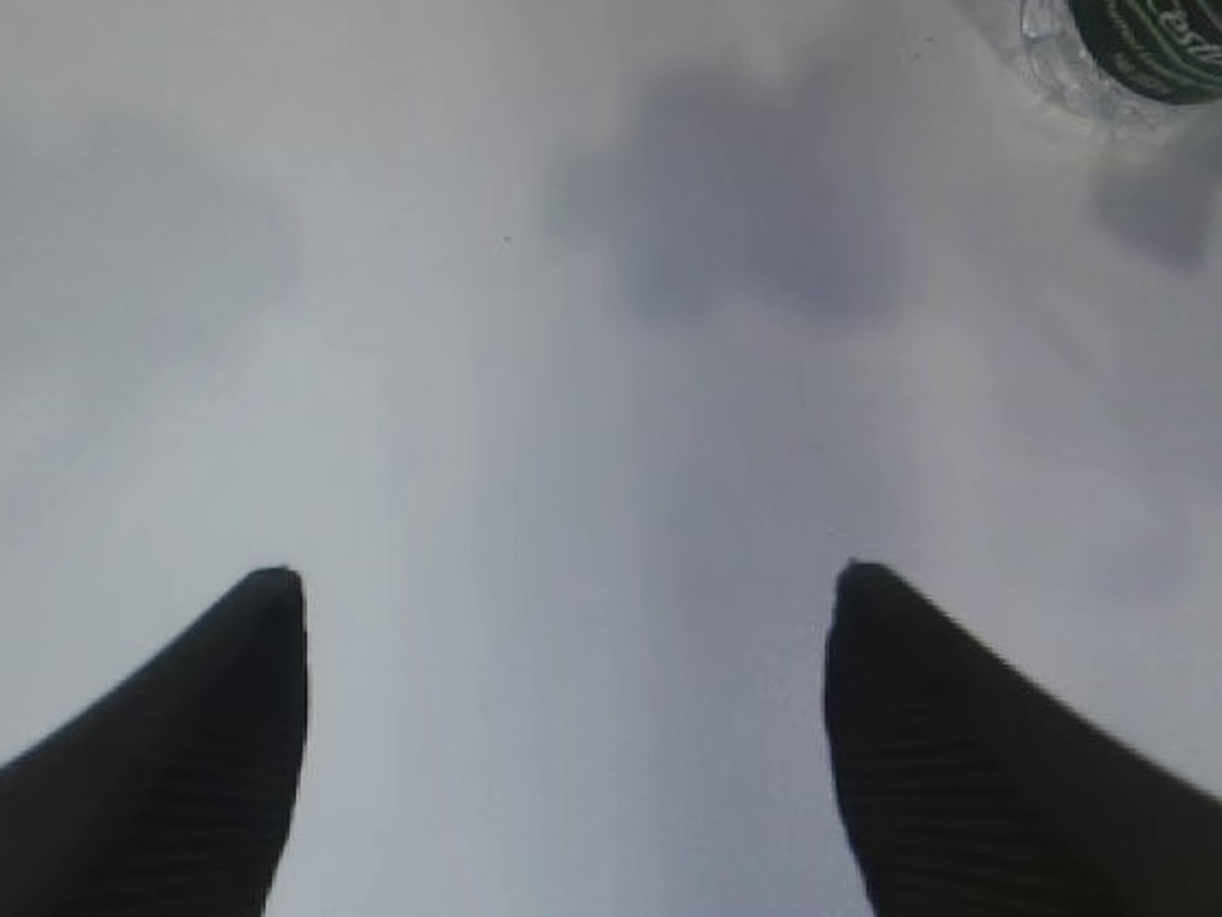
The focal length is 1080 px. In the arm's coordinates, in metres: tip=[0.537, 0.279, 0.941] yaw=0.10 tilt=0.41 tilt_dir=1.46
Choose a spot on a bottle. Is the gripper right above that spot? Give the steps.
Bottle: pixel (1133, 20)
Going straight down, the gripper lands at: (499, 499)
Error right in the image ≈ 0.143 m
Error up in the image ≈ 0.115 m
Image right, in the arm's axes = (cos(yaw), sin(yaw)) = (cos(0.10), sin(0.10)) = (0.995, 0.100)
Image up, in the arm's axes = (-sin(yaw), cos(yaw)) = (-0.100, 0.995)
Move = error right × image right + error up × image up = 0.143 × (0.995, 0.100) + 0.115 × (-0.100, 0.995) = (0.131, 0.129) m
Goal = tip + move = (0.537, 0.279) + (0.131, 0.129) = (0.668, 0.408) m
Distance to move = √(0.131² + 0.129²) = 0.184 m
Lined up (within 0.02 m)? 0.184 ≥ 0.02, so no
